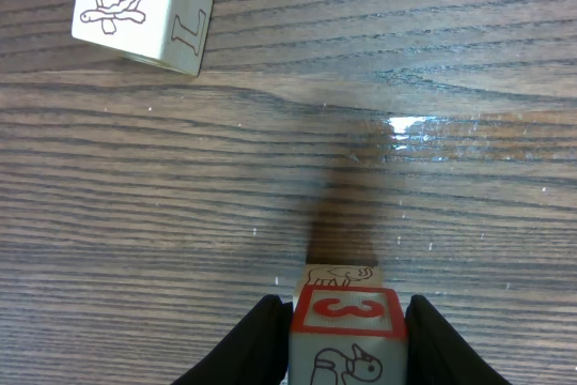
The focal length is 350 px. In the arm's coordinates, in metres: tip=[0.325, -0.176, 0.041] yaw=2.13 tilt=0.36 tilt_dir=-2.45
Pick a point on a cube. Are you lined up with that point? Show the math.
Cube: pixel (155, 30)
Spot straight below the gripper: (332, 316)
Error right in the picture ≈ -0.057 m
Error up in the picture ≈ 0.082 m
Picture right, in the arm's axes = (cos(yaw), sin(yaw)) = (cos(2.13), sin(2.13)) = (-0.531, 0.848)
Picture up, in the arm's axes = (-sin(yaw), cos(yaw)) = (-0.848, -0.531)
Move = error right * picture right + error up * picture up = -0.057 * (-0.531, 0.848) + 0.082 * (-0.848, -0.531) = (-0.039, -0.092) m
New position = tip + move = (0.325, -0.176) + (-0.039, -0.092) = (0.286, -0.268) m
Distance to move = sqrt((-0.039)^2 + (-0.092)^2) = 0.100 m
Lined up (within 0.02 m)? 0.100 >= 0.02, so no
